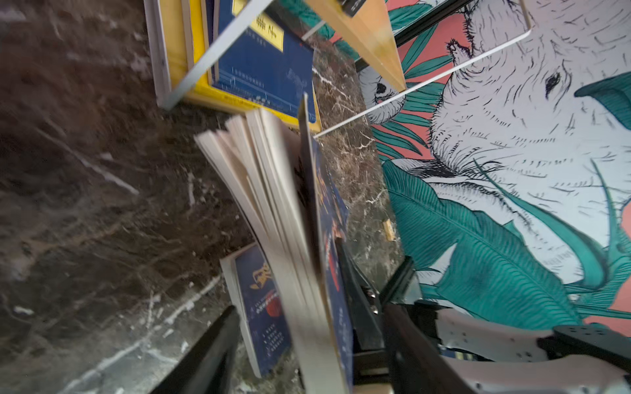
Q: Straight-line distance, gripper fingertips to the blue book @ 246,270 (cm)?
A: Approx. 20.1 centimetres.
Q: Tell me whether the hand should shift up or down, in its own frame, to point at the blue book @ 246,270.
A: Down.
